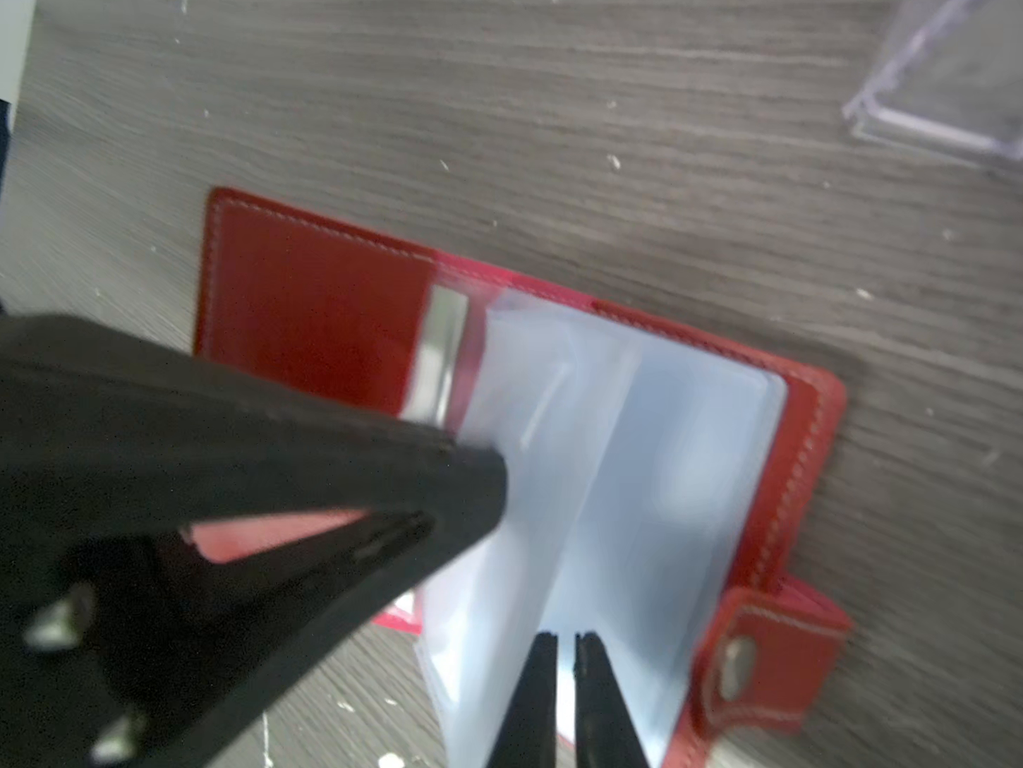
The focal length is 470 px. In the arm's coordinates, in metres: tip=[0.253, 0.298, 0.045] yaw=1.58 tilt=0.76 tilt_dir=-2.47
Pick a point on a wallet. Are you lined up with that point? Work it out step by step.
Wallet: pixel (679, 584)
Going straight down, the gripper lands at: (606, 621)
Offset right in the image ≈ 0.018 m
Offset up in the image ≈ 0.010 m
Image right, in the arm's axes = (cos(yaw), sin(yaw)) = (cos(1.58), sin(1.58)) = (-0.009, 1.000)
Image up, in the arm's axes = (-sin(yaw), cos(yaw)) = (-1.000, -0.009)
Move = offset right × image right + offset up × image up = 0.018 × (-0.009, 1.000) + 0.010 × (-1.000, -0.009) = (-0.010, 0.018) m
Goal = tip + move = (0.253, 0.298) + (-0.010, 0.018) = (0.243, 0.316) m
Distance to move = √((-0.010)² + 0.018²) = 0.021 m
Lined up (within 0.02 m)? 0.021 ≥ 0.02, so no
